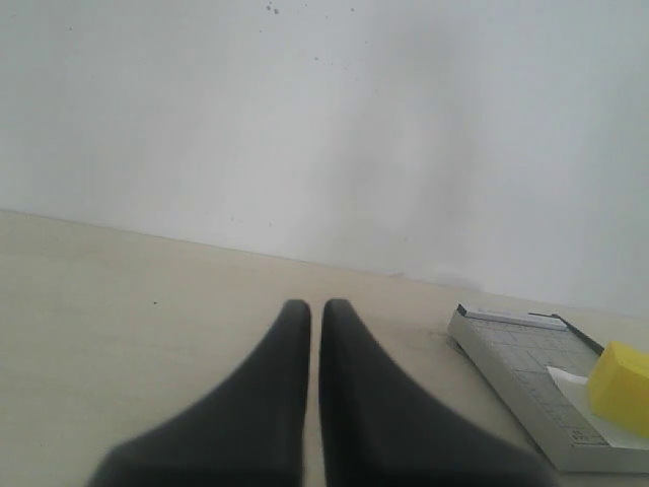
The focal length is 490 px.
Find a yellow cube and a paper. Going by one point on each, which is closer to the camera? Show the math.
Yellow cube: at (619, 383), depth ≈ 48.6 cm
Paper: at (571, 385), depth ≈ 54.3 cm
Comparison: 48.6 < 54.3
Answer: yellow cube
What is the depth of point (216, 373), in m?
0.454
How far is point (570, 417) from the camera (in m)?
0.483
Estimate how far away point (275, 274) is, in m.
0.665
